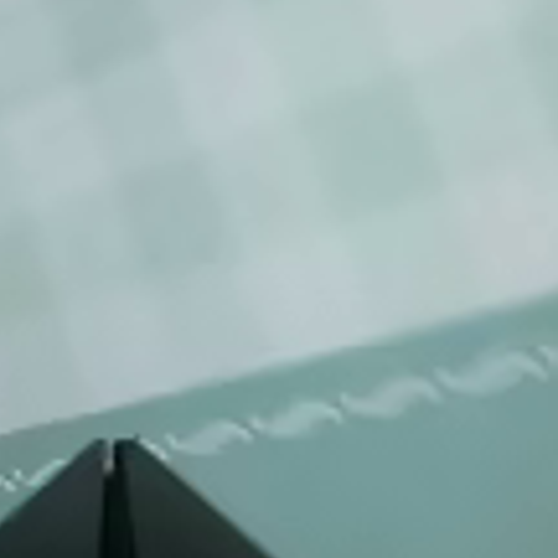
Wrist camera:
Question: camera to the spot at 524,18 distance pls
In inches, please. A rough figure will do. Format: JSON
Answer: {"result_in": 16}

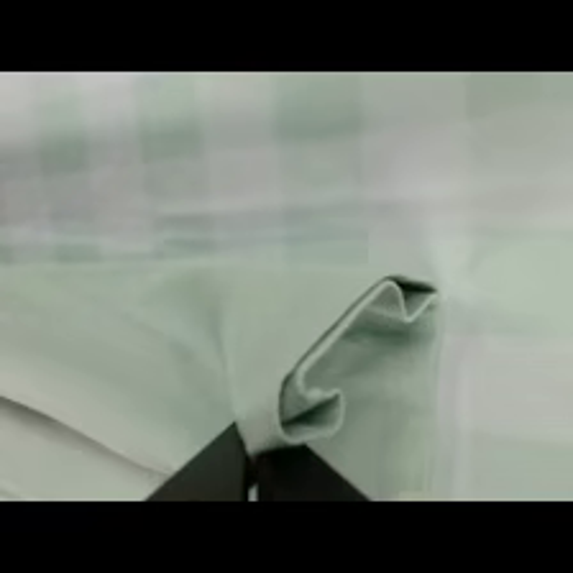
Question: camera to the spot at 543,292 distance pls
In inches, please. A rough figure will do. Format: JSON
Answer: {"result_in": 8}

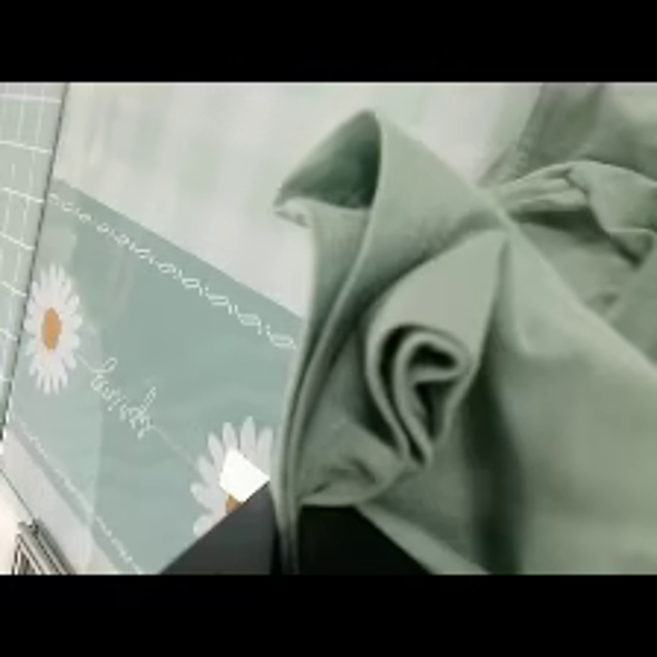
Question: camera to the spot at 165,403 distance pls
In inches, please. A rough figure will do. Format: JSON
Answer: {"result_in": 20}

